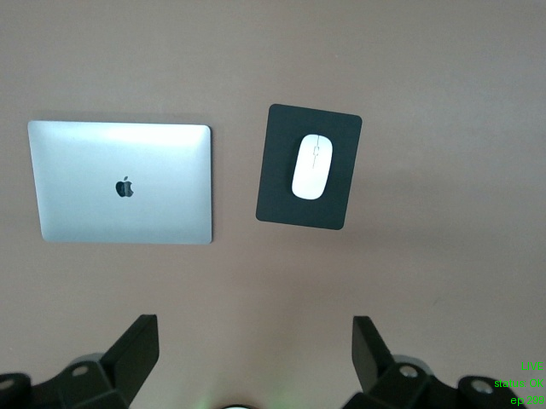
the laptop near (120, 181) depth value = 0.576 m
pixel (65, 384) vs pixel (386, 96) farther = Pixel (386, 96)
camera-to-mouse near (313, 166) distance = 0.570 m
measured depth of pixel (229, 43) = 0.545 m
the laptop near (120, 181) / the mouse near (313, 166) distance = 0.337 m
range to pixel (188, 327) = 0.648 m
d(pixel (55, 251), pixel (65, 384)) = 0.611 m
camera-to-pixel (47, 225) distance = 0.590 m
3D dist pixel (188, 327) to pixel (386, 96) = 0.568 m
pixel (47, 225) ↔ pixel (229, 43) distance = 0.455 m
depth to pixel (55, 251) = 0.604 m
